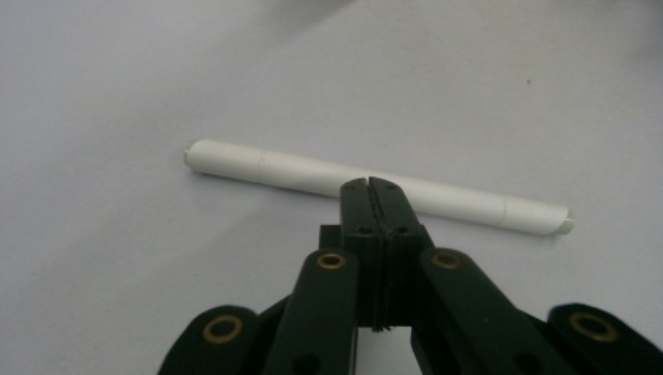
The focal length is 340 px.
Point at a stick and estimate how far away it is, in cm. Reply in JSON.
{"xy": [266, 166], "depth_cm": 12.3}
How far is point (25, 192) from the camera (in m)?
0.12
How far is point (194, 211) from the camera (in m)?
0.12
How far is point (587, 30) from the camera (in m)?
0.19
